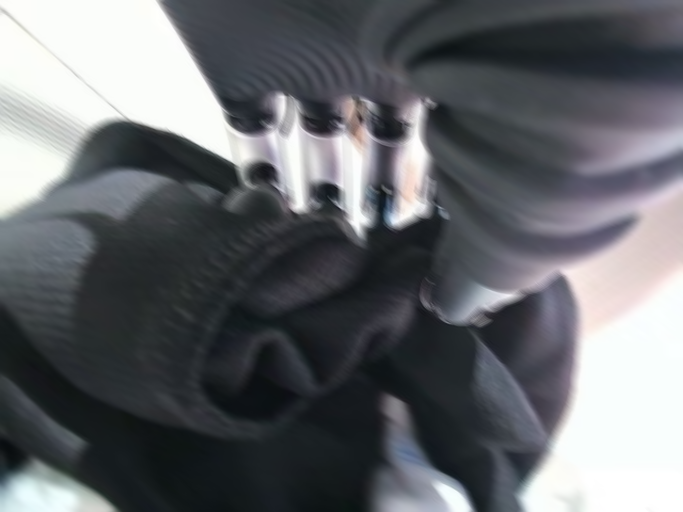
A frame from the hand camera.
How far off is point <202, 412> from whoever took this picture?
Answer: The distance from the camera to point <202, 412> is 3 in.
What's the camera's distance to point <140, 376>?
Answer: The camera is separated from point <140, 376> by 3 in.
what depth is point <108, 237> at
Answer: The z-distance from the camera to point <108, 237> is 3 in.
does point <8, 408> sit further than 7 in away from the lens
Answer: no
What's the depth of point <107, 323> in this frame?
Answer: Looking through the camera, point <107, 323> is about 3 in away.
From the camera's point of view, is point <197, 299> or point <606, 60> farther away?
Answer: Ranking point <606, 60> and point <197, 299> by depth, the farther comes out as point <197, 299>.
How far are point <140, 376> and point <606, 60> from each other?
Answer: Point <140, 376> and point <606, 60> are 4 in apart.
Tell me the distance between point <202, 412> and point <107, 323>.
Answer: The segment joining point <202, 412> and point <107, 323> has a length of 1 in.
